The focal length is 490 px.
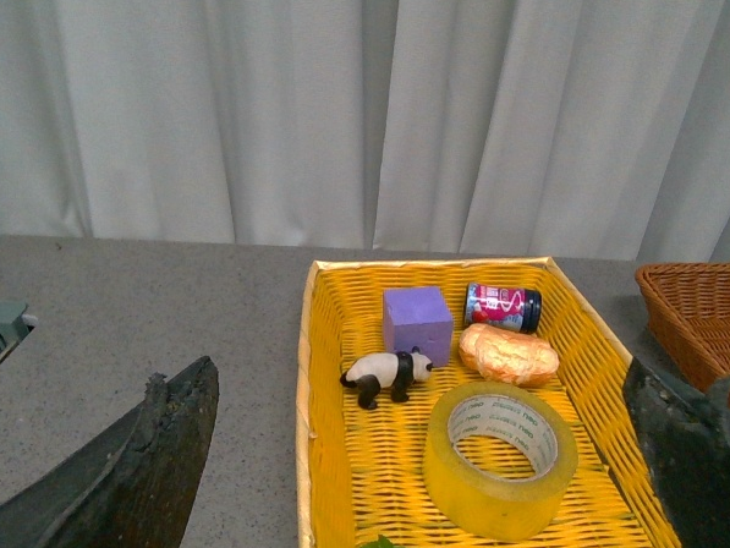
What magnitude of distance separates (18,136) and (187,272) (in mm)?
274

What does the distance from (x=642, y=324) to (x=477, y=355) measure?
258mm

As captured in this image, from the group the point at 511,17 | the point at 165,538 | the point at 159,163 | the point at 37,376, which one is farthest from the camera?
the point at 159,163

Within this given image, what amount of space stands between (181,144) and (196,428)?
0.609 meters

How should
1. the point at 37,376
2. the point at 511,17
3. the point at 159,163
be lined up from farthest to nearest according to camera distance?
the point at 159,163
the point at 511,17
the point at 37,376

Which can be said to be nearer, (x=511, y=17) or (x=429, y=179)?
(x=511, y=17)

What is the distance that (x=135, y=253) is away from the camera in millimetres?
676

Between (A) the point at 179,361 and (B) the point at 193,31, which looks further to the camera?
(B) the point at 193,31

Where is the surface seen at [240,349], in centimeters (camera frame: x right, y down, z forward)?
(-13.2, 8.0, 51.9)

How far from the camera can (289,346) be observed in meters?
0.525

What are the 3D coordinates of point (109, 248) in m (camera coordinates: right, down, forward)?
(-0.359, -0.035, 0.687)

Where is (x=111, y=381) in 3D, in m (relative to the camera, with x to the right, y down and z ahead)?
(-0.247, 0.104, 0.474)

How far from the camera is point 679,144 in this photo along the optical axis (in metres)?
0.654

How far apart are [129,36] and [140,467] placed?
0.624 m

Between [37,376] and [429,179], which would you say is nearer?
[37,376]

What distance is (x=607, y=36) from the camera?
0.565 m

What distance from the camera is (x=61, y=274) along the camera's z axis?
62.7 centimetres

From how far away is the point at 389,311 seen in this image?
1.556ft

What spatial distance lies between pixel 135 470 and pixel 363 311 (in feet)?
1.634

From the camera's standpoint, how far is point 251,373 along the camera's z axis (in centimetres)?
48.9

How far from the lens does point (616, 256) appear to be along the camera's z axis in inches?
28.45

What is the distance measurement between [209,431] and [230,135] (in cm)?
60.8

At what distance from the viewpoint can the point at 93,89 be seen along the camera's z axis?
0.600m
